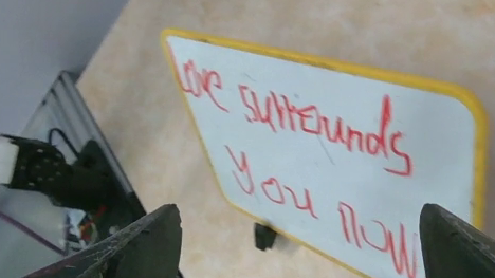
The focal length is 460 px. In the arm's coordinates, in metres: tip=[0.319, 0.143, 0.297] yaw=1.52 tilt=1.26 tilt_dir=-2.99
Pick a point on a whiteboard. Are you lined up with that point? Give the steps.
Whiteboard: pixel (343, 143)
Spot straight below the gripper: (487, 272)
Offset right in the picture ≈ -0.059 m
Offset up in the picture ≈ 0.082 m
Picture right, in the arm's axes = (cos(yaw), sin(yaw)) = (cos(1.52), sin(1.52)) = (0.051, 0.999)
Picture up, in the arm's axes = (-sin(yaw), cos(yaw)) = (-0.999, 0.051)
Move = offset right × picture right + offset up × picture up = -0.059 × (0.051, 0.999) + 0.082 × (-0.999, 0.051) = (-0.085, -0.055) m
Goal = tip + move = (0.319, 0.143) + (-0.085, -0.055) = (0.234, 0.088) m
Length of the move = √((-0.085)² + (-0.055)²) = 0.101 m
Lined up (within 0.02 m)? 0.101 ≥ 0.02, so no
